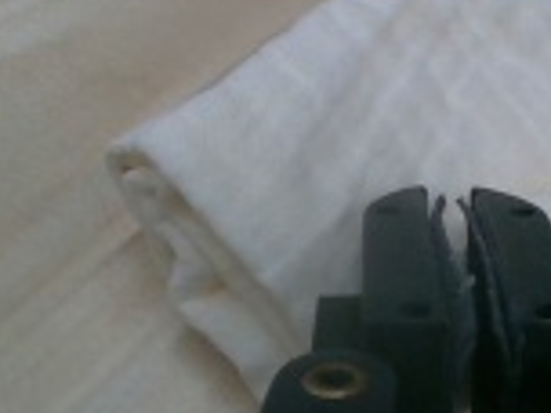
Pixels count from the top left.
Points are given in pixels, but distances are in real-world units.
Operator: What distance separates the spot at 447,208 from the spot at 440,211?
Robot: 4mm
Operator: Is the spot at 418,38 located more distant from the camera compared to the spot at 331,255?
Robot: Yes
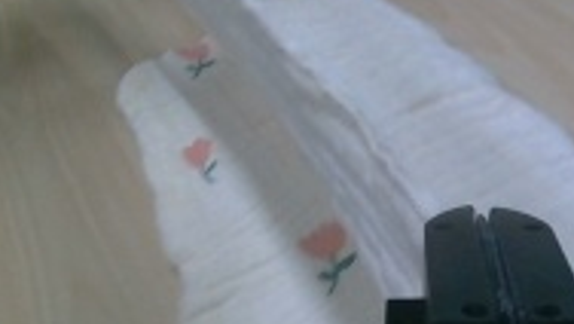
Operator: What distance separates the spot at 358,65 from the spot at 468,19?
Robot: 61mm
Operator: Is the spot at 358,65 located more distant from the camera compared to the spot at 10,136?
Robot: No
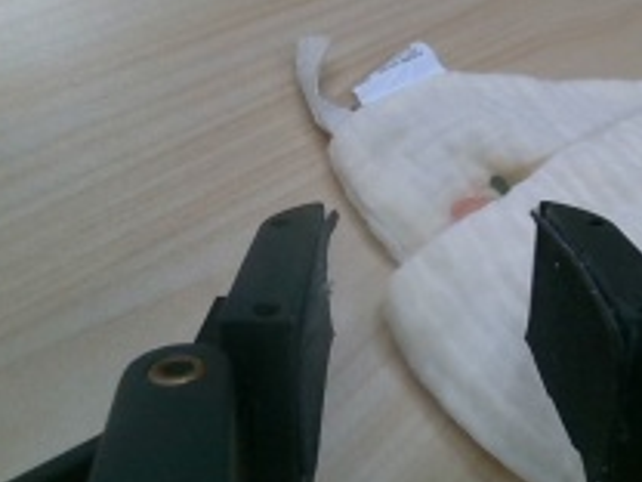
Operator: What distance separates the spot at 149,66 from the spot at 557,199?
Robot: 110mm
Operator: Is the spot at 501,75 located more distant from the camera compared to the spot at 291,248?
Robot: Yes
